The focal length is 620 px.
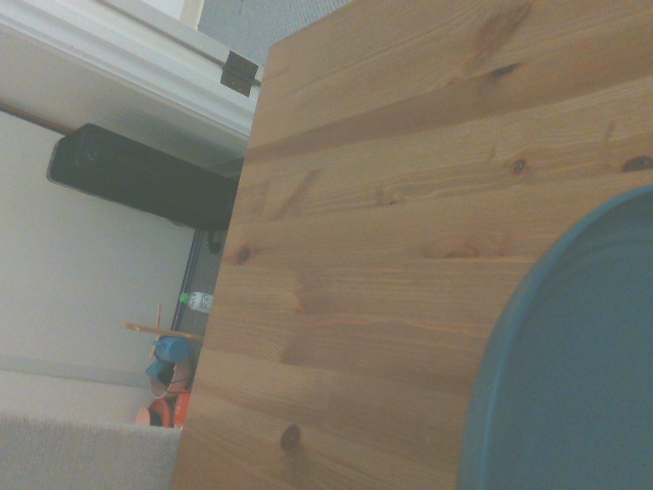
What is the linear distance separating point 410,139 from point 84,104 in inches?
68.25

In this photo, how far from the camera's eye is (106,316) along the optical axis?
2239mm

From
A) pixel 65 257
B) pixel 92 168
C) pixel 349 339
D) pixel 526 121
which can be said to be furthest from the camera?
pixel 65 257

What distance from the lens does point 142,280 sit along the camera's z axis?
233.8 cm

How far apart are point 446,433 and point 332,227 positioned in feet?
0.718

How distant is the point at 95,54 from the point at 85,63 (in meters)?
0.038

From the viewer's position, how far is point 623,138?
35.9cm

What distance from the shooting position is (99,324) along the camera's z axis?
87.40 inches

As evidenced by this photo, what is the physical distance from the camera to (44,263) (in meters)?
2.112

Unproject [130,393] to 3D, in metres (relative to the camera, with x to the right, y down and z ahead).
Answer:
(-0.707, 0.517, 2.271)

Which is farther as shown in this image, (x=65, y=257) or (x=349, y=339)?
(x=65, y=257)

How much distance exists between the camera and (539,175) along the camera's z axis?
0.397 meters

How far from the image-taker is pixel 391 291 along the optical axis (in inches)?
18.56

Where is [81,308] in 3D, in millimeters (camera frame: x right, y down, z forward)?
(-851, 199, 2183)

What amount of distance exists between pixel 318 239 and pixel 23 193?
1.826 m

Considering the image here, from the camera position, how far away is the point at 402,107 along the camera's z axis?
1.711 feet

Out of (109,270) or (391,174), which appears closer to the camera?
(391,174)

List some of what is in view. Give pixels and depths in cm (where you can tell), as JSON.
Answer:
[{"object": "table boards", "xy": [387, 204], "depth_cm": 50.3}, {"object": "black speaker box", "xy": [143, 178], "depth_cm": 198.2}, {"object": "plate", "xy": [570, 377]}]
